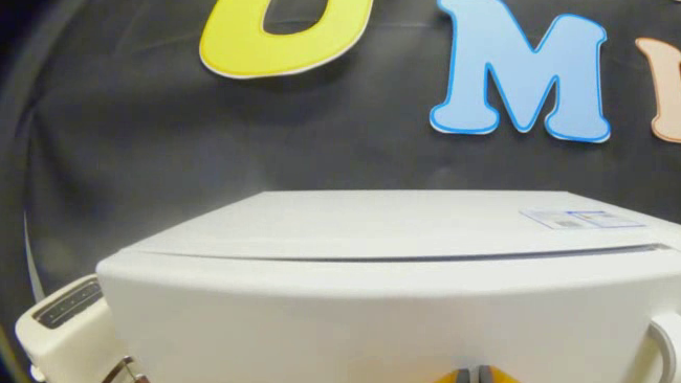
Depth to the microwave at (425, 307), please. Roughly 4.8 inches.
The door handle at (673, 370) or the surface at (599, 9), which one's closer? The door handle at (673, 370) is the nearer one.
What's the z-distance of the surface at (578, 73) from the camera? Maybe 19.2 inches.
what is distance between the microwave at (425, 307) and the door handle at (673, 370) My estimate is 5.2 inches.
